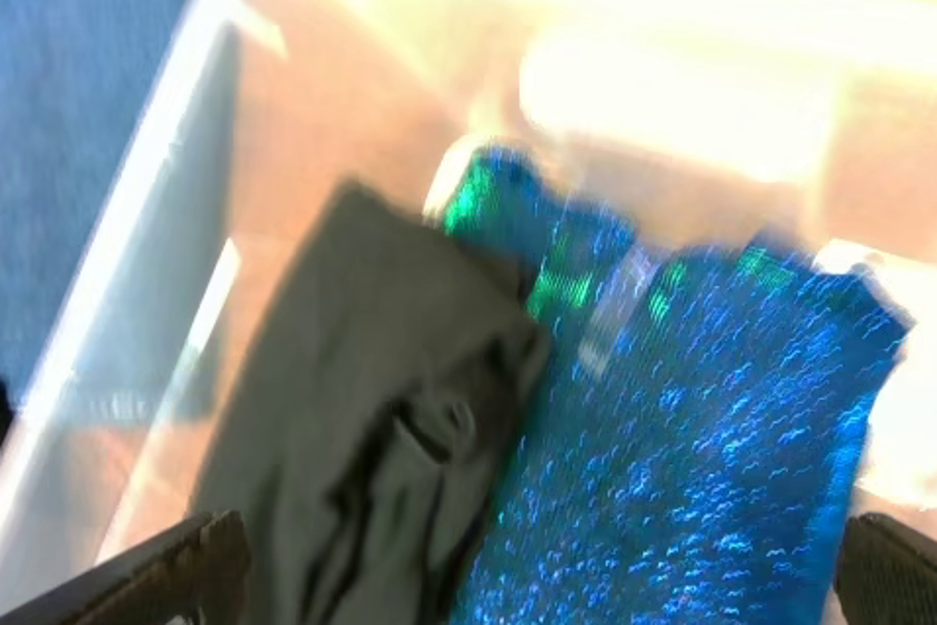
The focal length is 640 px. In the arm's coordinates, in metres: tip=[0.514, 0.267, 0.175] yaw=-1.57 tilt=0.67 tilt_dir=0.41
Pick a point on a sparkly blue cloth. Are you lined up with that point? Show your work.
Sparkly blue cloth: at (653, 563)
Where the gripper would land if lowered vertically: (646, 485)
Offset right in the picture: about 0.001 m
Offset up in the picture: about -0.024 m
Picture right, in the arm's axes = (cos(yaw), sin(yaw)) = (cos(-1.57), sin(-1.57)) = (0.001, -1.000)
Picture up, in the arm's axes = (-sin(yaw), cos(yaw)) = (1.000, 0.001)
Move = offset right * picture right + offset up * picture up = 0.001 * (0.001, -1.000) + (-0.024) * (1.000, 0.001) = (-0.024, -0.001) m
Goal = tip + move = (0.514, 0.267) + (-0.024, -0.001) = (0.490, 0.266) m
Length of the move = sqrt((-0.024)^2 + (-0.001)^2) = 0.024 m
Lined up (within 0.02 m)? 0.024 >= 0.02, so no
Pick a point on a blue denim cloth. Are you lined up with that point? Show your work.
Blue denim cloth: at (44, 32)
Where the gripper would land if lowered vertically: (646, 485)
Offset right in the picture: about -0.327 m
Offset up in the picture: about 0.228 m
Picture right, in the arm's axes = (cos(yaw), sin(yaw)) = (cos(-1.57), sin(-1.57)) = (0.001, -1.000)
Picture up, in the arm's axes = (-sin(yaw), cos(yaw)) = (1.000, 0.001)
Move = offset right * picture right + offset up * picture up = -0.327 * (0.001, -1.000) + 0.228 * (1.000, 0.001) = (0.228, 0.327) m
Goal = tip + move = (0.514, 0.267) + (0.228, 0.327) = (0.742, 0.594) m
Length of the move = sqrt(0.228^2 + 0.327^2) = 0.399 m
Lined up (within 0.02 m)? 0.399 >= 0.02, so no
